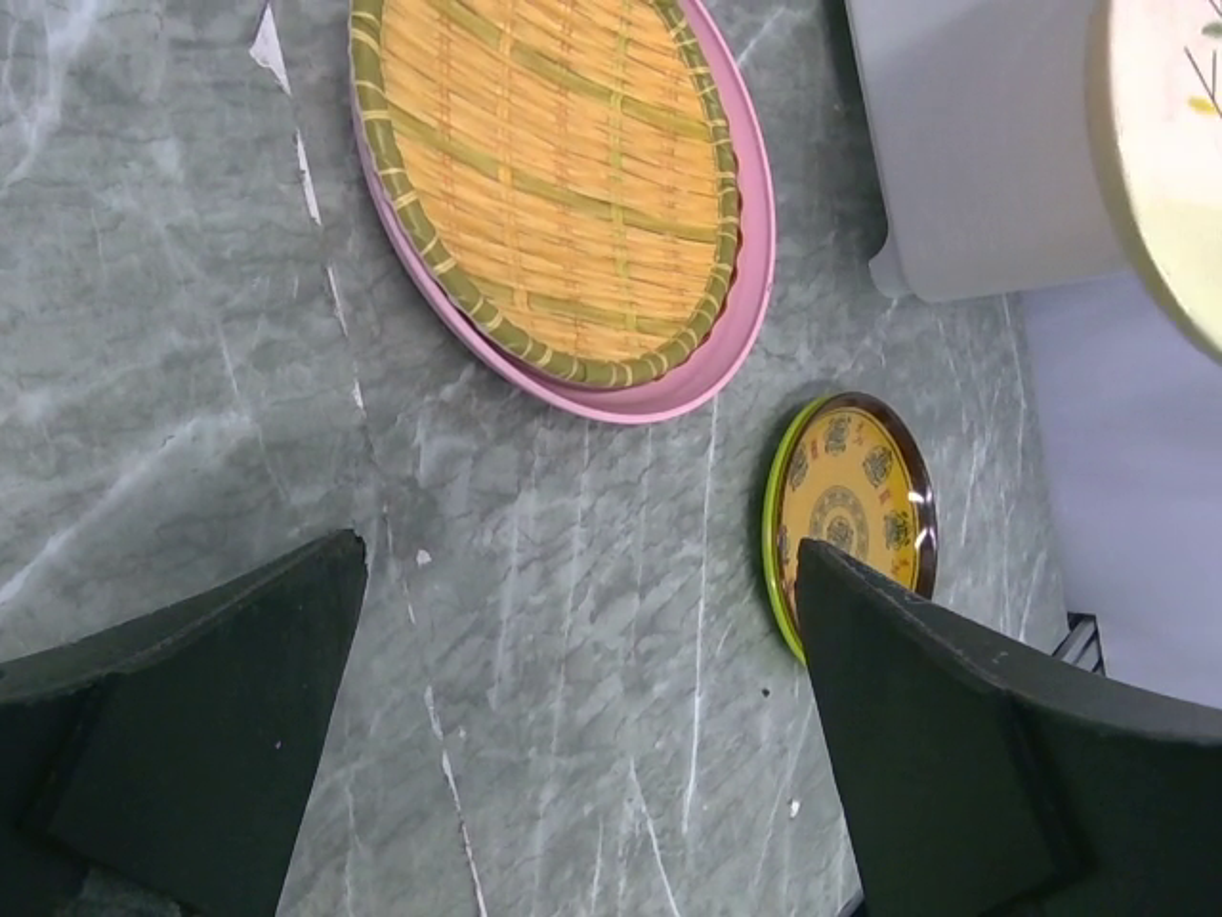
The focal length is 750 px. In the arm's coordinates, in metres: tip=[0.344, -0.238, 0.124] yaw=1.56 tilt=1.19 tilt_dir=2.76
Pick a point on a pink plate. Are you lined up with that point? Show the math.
Pink plate: at (701, 377)
Spot straight below the gripper: (350, 560)
Offset right in the image ≈ 0.130 m
Offset up in the image ≈ 0.078 m
Image right, in the arm's axes = (cos(yaw), sin(yaw)) = (cos(1.56), sin(1.56)) = (0.011, 1.000)
Image up, in the arm's axes = (-sin(yaw), cos(yaw)) = (-1.000, 0.011)
Move = offset right × image right + offset up × image up = 0.130 × (0.011, 1.000) + 0.078 × (-1.000, 0.011) = (-0.077, 0.131) m
Goal = tip + move = (0.344, -0.238) + (-0.077, 0.131) = (0.267, -0.107) m
Distance to move = √((-0.077)² + 0.131²) = 0.152 m
Lined up (within 0.02 m)? 0.152 ≥ 0.02, so no
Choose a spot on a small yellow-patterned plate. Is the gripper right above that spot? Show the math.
Small yellow-patterned plate: at (850, 488)
Spot straight below the gripper: (350, 560)
Offset right in the image ≈ 0.271 m
Offset up in the image ≈ 0.048 m
Image right, in the arm's axes = (cos(yaw), sin(yaw)) = (cos(1.56), sin(1.56)) = (0.011, 1.000)
Image up, in the arm's axes = (-sin(yaw), cos(yaw)) = (-1.000, 0.011)
Move = offset right × image right + offset up × image up = 0.271 × (0.011, 1.000) + 0.048 × (-1.000, 0.011) = (-0.045, 0.272) m
Goal = tip + move = (0.344, -0.238) + (-0.045, 0.272) = (0.299, 0.034) m
Distance to move = √((-0.045)² + 0.272²) = 0.276 m
Lined up (within 0.02 m)? 0.276 ≥ 0.02, so no
